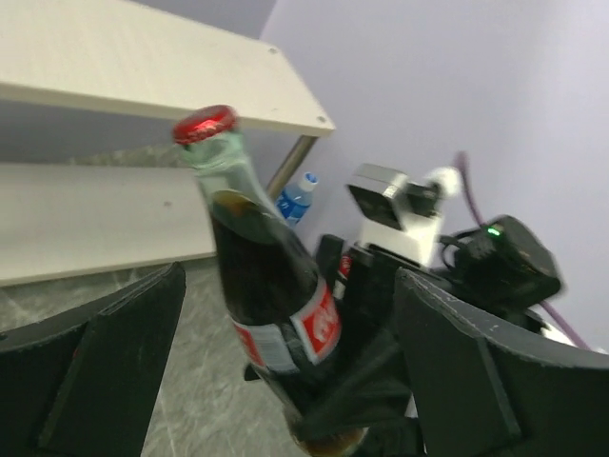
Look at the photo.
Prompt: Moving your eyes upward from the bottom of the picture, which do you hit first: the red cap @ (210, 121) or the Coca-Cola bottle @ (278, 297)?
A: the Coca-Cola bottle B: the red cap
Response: A

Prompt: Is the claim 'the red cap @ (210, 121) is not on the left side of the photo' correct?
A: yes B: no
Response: B

